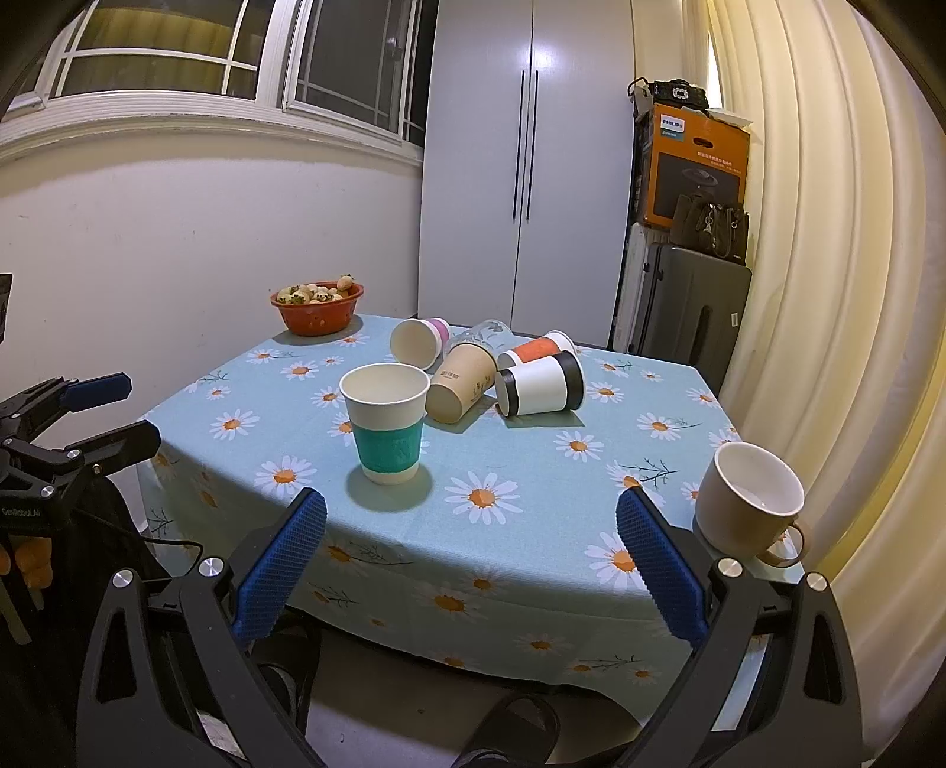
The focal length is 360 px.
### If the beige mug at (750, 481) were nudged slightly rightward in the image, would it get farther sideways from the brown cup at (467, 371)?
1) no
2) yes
2

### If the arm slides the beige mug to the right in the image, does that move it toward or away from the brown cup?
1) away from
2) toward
1

